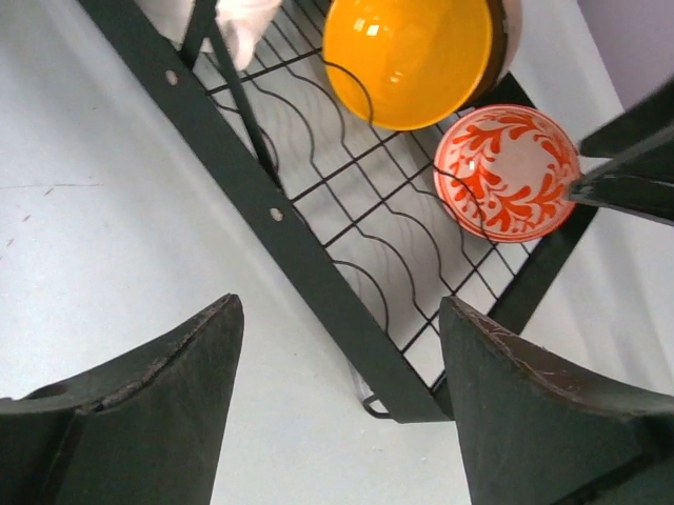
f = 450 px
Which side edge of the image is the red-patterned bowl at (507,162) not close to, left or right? Left
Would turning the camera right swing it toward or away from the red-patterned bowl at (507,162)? Toward
